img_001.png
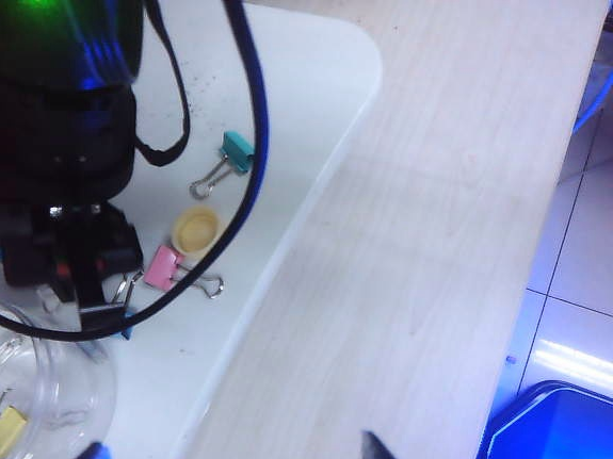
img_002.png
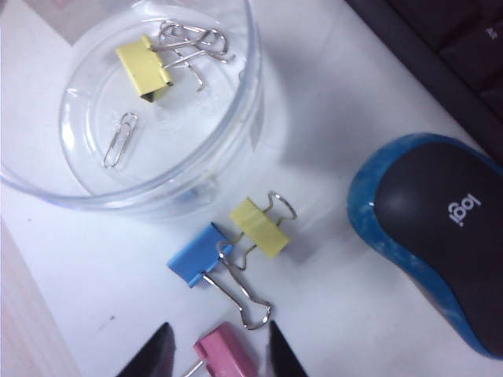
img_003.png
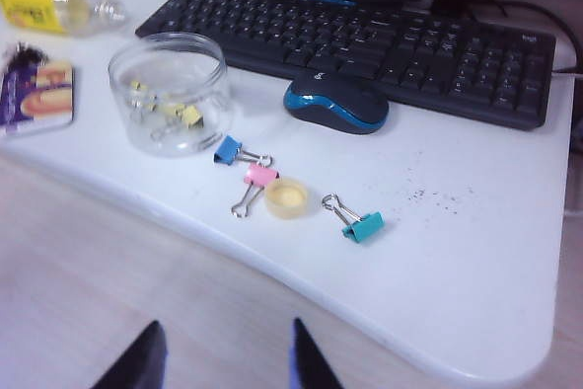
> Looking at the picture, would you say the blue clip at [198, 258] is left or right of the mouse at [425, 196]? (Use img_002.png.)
Left.
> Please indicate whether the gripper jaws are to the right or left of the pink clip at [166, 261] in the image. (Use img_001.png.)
Right.
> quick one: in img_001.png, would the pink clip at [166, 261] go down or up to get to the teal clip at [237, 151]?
Up.
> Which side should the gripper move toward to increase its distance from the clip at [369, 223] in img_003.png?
Left.
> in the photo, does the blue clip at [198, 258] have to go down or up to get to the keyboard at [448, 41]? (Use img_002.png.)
Up.
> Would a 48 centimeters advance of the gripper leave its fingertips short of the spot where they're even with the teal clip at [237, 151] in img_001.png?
No.
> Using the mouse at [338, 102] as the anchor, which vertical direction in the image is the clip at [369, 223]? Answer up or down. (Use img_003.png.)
Down.
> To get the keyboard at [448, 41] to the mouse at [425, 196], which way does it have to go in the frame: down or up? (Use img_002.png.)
Down.
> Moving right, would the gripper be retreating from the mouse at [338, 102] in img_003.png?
No.
